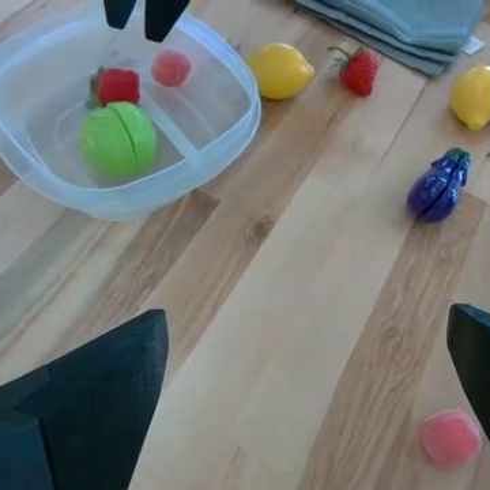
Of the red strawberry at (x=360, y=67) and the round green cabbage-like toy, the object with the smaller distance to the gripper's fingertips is the round green cabbage-like toy.
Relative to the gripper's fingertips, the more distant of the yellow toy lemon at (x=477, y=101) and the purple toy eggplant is the yellow toy lemon.
